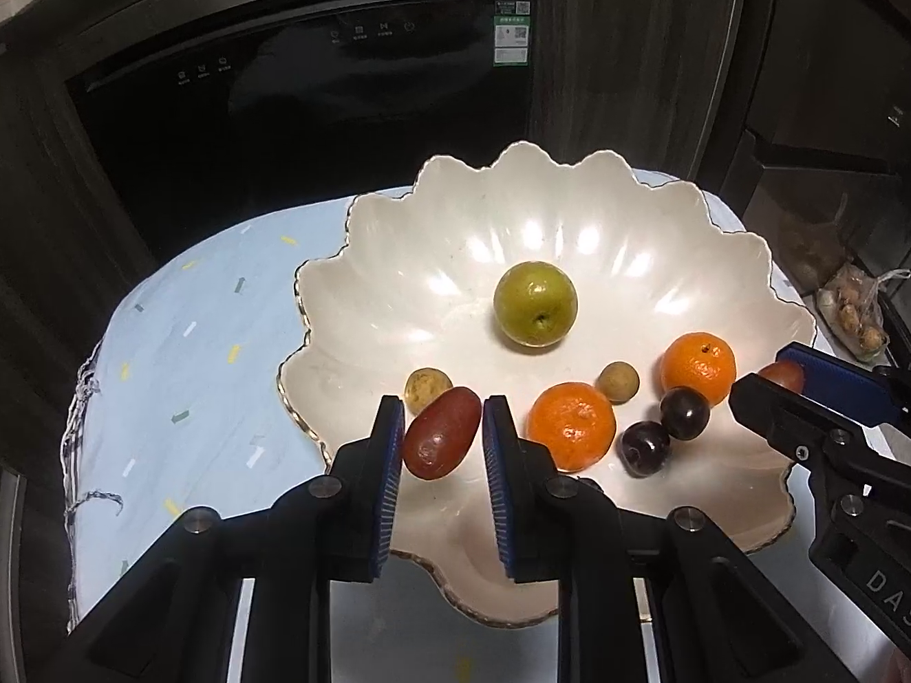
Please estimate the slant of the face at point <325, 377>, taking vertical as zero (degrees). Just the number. 32
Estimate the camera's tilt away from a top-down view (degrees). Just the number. 35
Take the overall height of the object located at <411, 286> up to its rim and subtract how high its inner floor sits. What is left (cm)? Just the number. 6.1
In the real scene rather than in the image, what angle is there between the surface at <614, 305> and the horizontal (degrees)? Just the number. 8
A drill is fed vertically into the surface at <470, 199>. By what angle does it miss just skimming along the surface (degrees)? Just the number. 44
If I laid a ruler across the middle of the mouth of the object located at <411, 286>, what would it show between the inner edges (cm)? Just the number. 26.5
